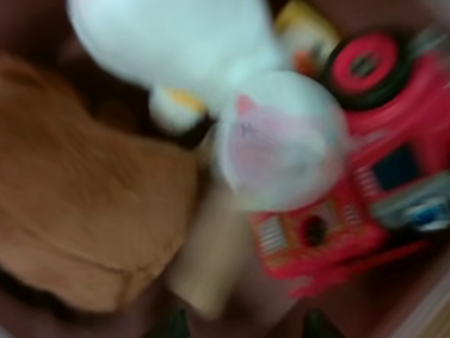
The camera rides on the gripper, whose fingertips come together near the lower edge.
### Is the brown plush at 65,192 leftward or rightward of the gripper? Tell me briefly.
Left, that's it.

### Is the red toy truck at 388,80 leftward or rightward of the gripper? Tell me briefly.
Right, that's it.

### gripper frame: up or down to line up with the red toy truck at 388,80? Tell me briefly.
Shift up.

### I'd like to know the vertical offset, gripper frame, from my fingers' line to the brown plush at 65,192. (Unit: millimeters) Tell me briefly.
Go 12 millimeters up.

